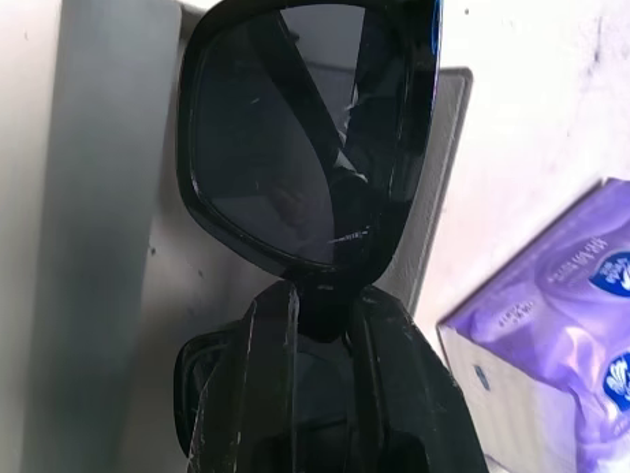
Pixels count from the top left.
measured depth of the sunglasses at (x=306, y=134) (cm):
11.3
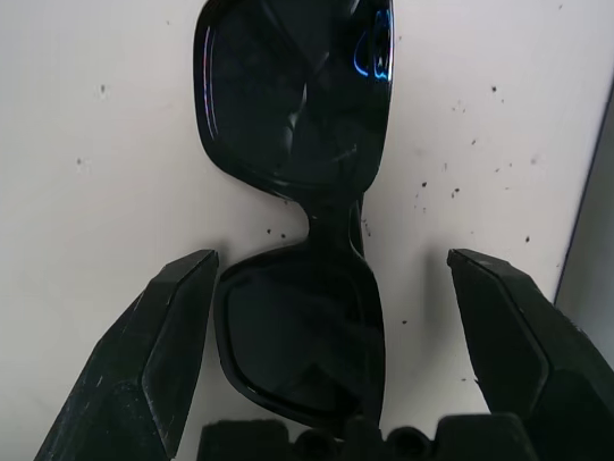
measured depth of the black sunglasses at (x=300, y=330) (cm):
13.6
